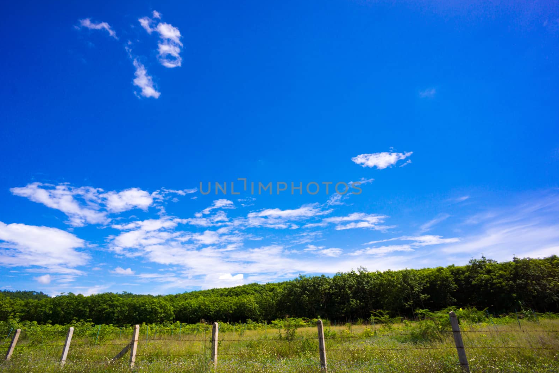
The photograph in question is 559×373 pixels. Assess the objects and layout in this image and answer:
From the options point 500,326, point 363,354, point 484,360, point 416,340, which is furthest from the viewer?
point 500,326

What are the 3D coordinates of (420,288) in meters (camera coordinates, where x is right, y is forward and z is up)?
(19.30, 35.27, -14.24)

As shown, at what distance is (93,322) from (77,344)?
48218 millimetres

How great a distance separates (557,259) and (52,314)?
80791 mm

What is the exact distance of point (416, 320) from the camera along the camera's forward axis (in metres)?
24.0

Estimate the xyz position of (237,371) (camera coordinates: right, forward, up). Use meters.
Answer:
(-1.10, 6.74, -4.87)

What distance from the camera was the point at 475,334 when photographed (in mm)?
12697

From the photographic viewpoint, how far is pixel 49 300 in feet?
170

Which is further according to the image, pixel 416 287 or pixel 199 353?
pixel 416 287

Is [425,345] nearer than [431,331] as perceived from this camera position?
Yes

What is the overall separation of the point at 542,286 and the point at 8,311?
8135cm

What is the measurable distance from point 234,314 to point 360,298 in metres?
25.4

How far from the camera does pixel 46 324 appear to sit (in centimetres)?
2878

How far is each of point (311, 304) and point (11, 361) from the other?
37.4 meters

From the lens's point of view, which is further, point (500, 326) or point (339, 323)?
point (339, 323)

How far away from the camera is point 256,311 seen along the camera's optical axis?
159 ft

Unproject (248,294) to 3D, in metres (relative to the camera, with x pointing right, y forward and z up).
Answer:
(-7.08, 59.48, -25.23)

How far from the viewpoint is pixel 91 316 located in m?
49.9

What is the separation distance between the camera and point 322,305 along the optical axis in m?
39.9

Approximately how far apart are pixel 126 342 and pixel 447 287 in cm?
3825

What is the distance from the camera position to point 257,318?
159 feet

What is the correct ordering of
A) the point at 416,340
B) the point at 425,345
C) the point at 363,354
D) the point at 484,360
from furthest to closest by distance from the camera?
the point at 416,340
the point at 425,345
the point at 363,354
the point at 484,360

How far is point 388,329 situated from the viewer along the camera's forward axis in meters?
17.0
